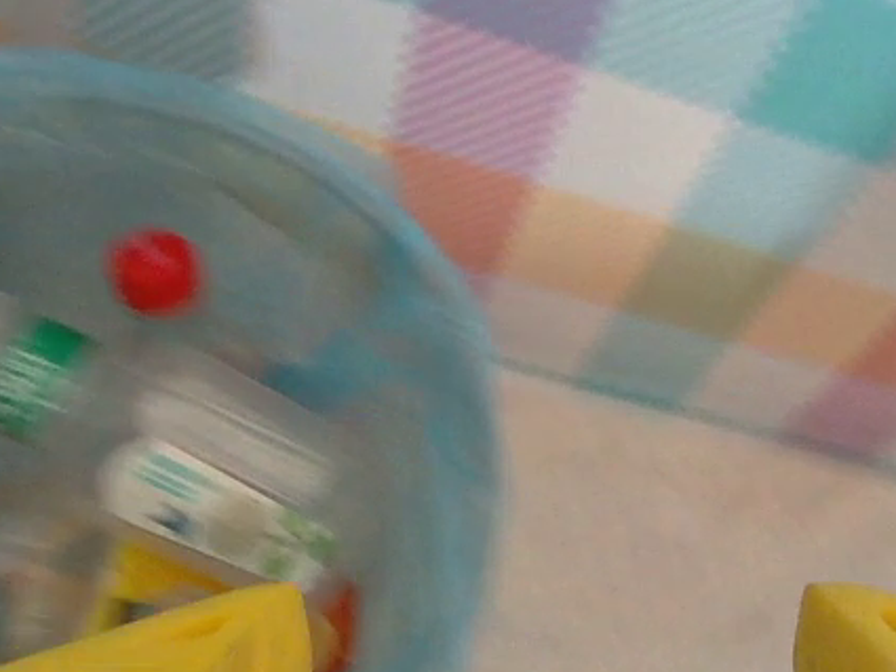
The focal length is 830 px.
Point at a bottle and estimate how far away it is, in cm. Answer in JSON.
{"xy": [167, 443], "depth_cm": 26.9}
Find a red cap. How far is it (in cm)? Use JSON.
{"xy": [152, 264], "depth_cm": 29.8}
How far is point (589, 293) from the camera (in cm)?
56.6
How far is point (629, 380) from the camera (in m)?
0.638
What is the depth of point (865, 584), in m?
0.598
